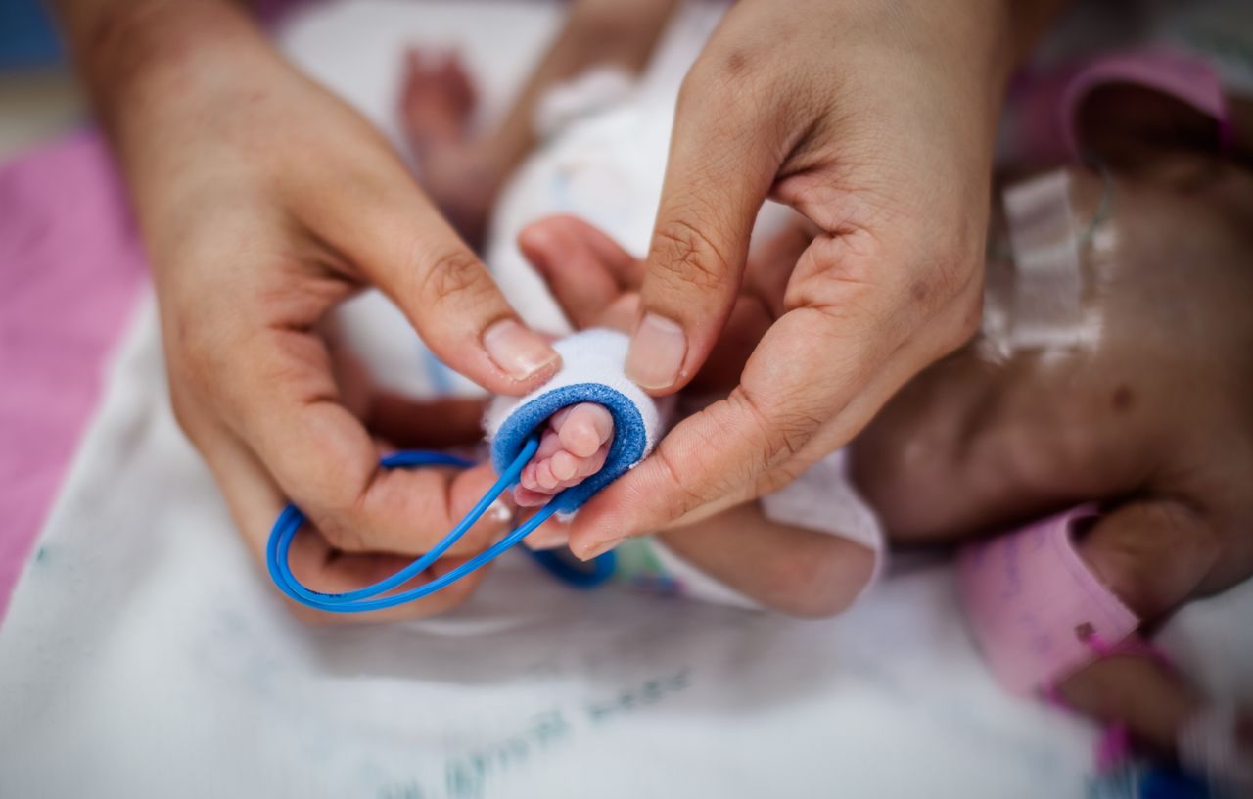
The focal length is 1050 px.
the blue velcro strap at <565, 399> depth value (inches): 7.3
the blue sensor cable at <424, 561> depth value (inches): 7.5
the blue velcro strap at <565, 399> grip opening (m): 0.027
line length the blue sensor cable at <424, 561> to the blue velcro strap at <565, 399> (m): 0.040
